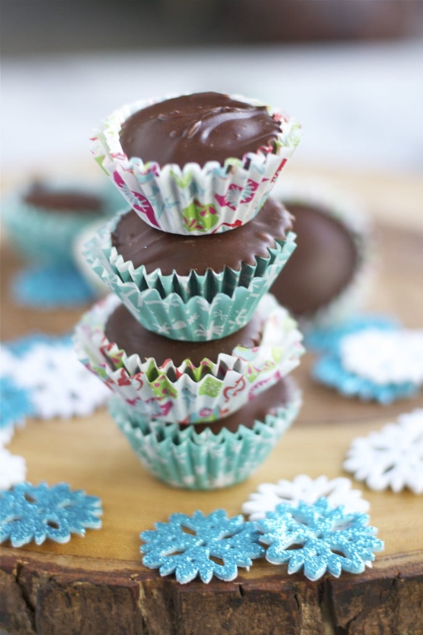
The teal paper liner located at x=187, y=292 is at a depth of 0.25 m.
Tip to tip, the blue glitter snowflake located at x=319, y=539 measures about 0.03 m.
